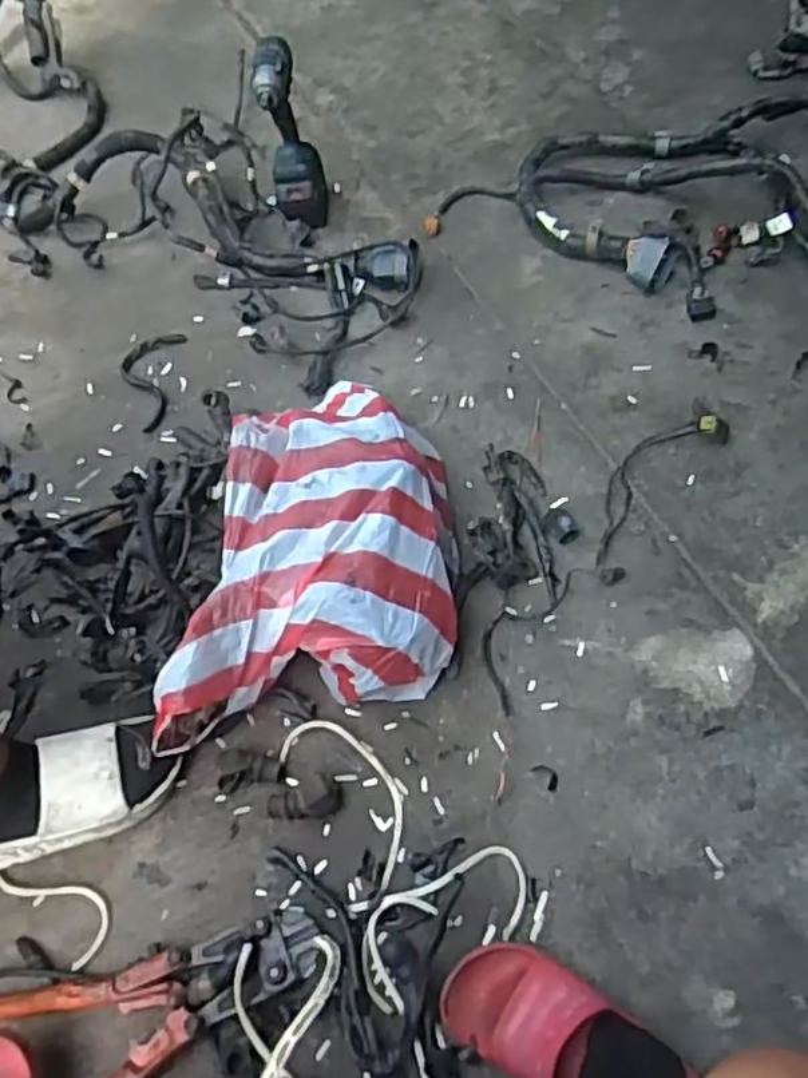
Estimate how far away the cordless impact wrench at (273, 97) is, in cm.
136.0
